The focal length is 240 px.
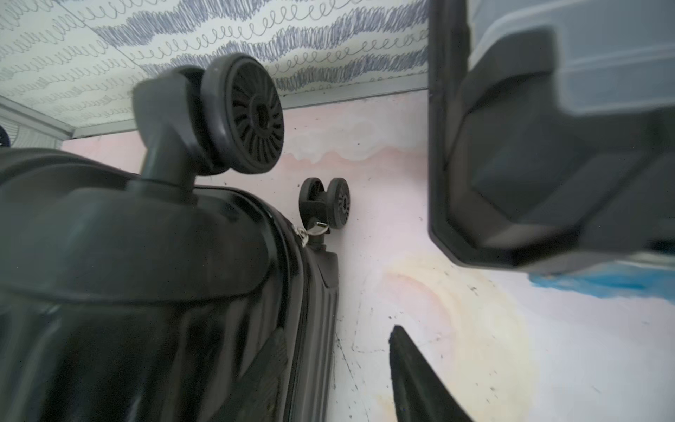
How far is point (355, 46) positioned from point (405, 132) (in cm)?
11.1

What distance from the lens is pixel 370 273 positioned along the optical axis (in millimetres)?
253

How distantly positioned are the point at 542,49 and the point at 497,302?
203 millimetres

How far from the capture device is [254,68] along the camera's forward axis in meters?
0.131

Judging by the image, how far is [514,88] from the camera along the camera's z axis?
0.080 meters

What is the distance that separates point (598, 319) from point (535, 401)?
79 mm

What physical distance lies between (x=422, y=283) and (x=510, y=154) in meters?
0.180

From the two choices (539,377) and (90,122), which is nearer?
(539,377)

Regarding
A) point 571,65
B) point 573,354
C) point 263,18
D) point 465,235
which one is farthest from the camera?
point 263,18

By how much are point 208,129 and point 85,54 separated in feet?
1.310

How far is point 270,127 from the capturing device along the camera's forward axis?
143mm

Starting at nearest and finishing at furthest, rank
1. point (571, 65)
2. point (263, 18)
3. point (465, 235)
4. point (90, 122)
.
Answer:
point (571, 65)
point (465, 235)
point (263, 18)
point (90, 122)

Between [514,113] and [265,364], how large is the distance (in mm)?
111

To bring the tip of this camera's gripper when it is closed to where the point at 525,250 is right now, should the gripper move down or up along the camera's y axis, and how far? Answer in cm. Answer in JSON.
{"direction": "up", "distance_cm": 3.2}

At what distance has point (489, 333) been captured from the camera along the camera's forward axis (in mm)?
208

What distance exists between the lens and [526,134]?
0.077 m

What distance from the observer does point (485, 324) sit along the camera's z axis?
21.1 centimetres

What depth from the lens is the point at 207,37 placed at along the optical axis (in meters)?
0.287

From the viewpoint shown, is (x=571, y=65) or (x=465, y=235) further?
(x=465, y=235)

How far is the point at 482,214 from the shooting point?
9.6 centimetres

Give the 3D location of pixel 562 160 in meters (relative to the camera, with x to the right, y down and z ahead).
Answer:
(0.070, -0.013, 0.073)

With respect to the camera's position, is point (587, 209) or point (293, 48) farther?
point (293, 48)

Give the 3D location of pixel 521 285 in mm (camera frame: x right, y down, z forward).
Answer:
(166, 65, 210)

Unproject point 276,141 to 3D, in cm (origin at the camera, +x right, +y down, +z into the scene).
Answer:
(-3.6, -3.8, 14.9)

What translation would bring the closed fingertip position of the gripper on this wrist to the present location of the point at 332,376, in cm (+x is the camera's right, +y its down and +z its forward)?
(-0.3, 10.9, 14.4)

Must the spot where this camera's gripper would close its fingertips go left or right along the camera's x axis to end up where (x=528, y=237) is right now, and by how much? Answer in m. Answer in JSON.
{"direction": "right", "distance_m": 0.074}

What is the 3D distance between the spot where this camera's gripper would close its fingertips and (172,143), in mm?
111
